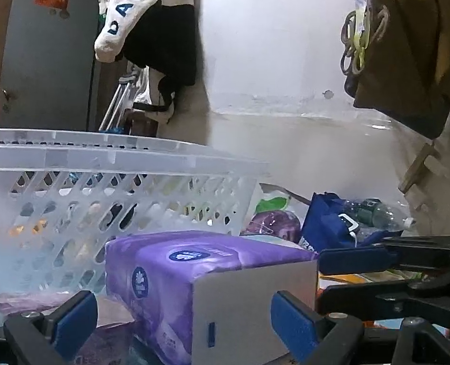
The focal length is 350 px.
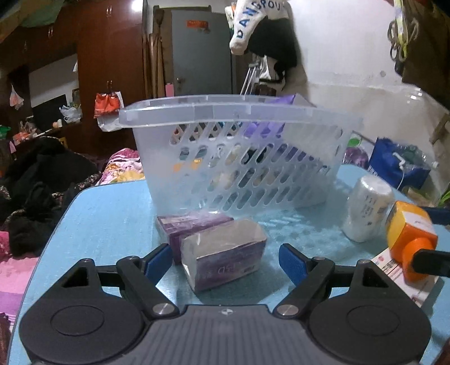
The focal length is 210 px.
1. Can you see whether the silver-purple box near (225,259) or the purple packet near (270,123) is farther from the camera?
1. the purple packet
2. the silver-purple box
1
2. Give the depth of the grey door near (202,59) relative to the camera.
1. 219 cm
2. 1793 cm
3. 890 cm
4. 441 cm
1
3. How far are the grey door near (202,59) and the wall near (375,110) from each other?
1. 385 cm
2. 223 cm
2
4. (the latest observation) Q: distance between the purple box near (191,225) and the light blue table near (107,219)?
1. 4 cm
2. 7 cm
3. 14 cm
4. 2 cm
3
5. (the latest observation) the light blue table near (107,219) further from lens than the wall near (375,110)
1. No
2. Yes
1
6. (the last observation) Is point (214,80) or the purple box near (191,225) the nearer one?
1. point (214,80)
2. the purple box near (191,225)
2
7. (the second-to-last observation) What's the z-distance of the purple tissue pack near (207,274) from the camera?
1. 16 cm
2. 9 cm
1
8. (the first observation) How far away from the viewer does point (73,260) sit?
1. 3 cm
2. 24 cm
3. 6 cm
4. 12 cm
2
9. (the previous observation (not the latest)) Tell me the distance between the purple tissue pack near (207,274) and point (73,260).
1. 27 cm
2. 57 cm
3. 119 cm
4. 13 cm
4
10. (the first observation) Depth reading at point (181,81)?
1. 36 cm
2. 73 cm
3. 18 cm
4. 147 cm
4
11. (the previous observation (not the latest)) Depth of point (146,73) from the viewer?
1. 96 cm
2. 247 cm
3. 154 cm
3
